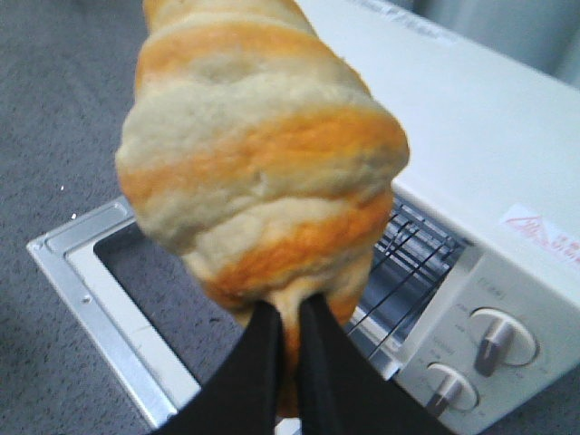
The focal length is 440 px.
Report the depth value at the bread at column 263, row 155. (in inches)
4.2 in.
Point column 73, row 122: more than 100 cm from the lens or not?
No.
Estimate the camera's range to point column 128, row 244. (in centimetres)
42.5 cm.
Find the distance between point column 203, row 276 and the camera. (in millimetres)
108 mm.
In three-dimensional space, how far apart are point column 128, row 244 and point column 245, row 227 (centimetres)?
35.1 cm.
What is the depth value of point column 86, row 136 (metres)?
0.543 m.
